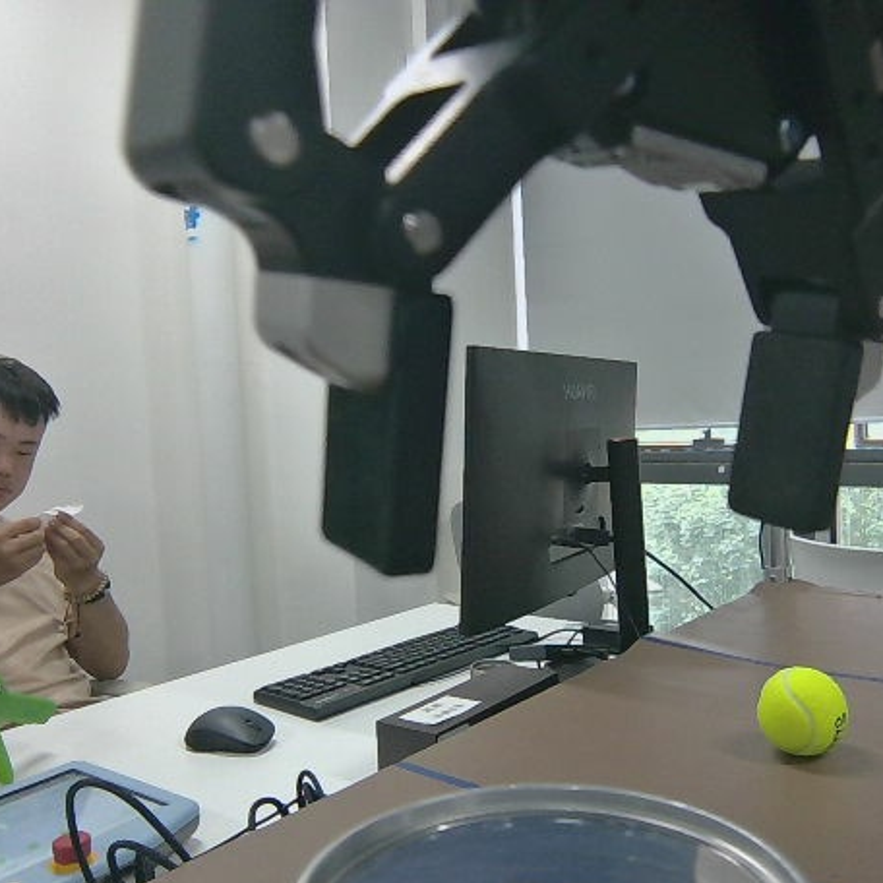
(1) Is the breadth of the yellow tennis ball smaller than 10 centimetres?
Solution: Yes.
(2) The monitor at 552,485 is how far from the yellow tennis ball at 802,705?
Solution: 50.2 centimetres.
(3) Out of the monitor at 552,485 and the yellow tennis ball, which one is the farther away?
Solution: The monitor.
